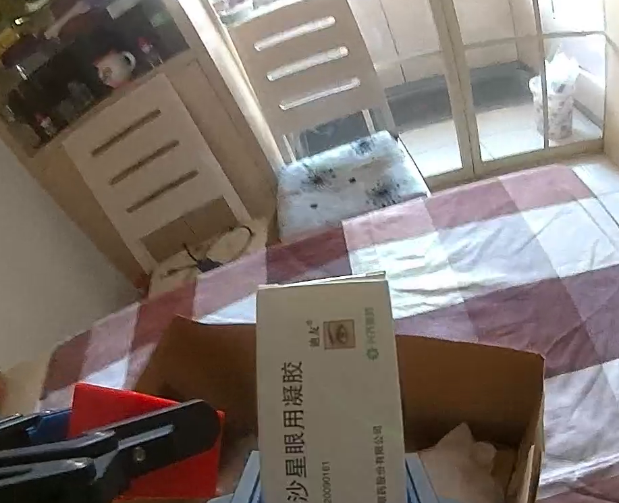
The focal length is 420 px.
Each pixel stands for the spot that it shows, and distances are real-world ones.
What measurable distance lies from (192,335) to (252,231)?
86.7cm

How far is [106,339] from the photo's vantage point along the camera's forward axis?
0.57m

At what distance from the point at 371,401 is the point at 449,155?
176.3 cm

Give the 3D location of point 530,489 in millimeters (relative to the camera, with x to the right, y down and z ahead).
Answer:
(85, 86, 122)

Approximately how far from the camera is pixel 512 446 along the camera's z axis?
0.23m

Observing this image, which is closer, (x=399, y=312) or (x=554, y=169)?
(x=399, y=312)

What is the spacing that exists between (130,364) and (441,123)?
1.81 metres

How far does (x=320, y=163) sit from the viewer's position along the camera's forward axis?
4.116 feet

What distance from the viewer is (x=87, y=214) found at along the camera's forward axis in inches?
48.22

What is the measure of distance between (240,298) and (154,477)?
1.254 ft

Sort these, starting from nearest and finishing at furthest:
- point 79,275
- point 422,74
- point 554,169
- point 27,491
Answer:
point 27,491, point 554,169, point 79,275, point 422,74

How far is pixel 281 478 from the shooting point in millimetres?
90

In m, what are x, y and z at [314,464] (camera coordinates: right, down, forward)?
(0.001, 0.051, 0.091)

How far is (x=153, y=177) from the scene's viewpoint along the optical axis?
3.656ft

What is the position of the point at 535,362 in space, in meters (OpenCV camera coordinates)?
(0.101, 0.045, 0.161)

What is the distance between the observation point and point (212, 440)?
0.14 meters

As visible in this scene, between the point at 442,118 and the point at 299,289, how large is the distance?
2.01 meters

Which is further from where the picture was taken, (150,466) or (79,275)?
(79,275)

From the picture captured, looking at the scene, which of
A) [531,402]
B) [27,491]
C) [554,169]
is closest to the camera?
[27,491]

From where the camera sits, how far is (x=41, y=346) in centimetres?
98.0

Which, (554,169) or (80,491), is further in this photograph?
(554,169)

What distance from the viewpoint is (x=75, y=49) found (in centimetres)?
94.1

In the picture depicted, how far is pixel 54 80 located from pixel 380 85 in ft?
3.13
